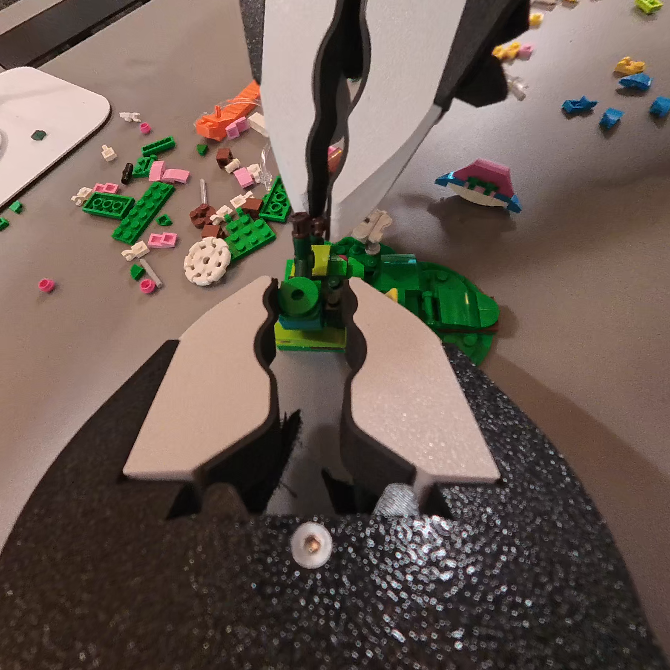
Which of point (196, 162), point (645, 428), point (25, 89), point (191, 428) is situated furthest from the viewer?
point (25, 89)

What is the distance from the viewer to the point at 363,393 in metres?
0.08

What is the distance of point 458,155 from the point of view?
0.20 meters

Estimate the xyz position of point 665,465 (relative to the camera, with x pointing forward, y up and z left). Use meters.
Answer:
(0.138, -0.046, -0.118)

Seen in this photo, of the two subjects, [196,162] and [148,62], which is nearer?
[196,162]

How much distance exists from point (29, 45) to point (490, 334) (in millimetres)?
507

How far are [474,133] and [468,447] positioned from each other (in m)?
0.21

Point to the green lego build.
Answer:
(406, 297)

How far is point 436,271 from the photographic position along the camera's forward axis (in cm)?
16.7

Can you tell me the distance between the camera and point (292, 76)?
0.11 m

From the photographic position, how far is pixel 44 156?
0.23m

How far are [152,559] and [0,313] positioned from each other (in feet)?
0.73

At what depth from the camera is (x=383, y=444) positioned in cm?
7.1

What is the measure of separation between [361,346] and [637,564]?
0.12m

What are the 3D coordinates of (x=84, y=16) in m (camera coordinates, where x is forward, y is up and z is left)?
(0.317, 0.342, 0.268)

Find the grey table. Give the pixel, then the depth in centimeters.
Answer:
(585, 318), 16.0 centimeters

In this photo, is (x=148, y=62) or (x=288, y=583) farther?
(x=148, y=62)

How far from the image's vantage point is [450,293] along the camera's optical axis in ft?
0.50

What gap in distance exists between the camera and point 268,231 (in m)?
0.19
